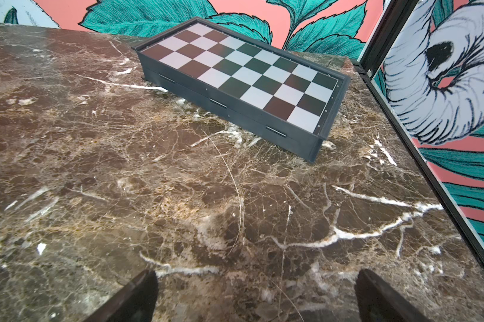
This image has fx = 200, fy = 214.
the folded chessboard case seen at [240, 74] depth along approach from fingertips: 7.8 in
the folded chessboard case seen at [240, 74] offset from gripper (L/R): left: 0.8 in
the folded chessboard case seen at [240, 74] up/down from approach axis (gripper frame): up: 2.8 in
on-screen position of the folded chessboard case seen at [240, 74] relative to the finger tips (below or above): above
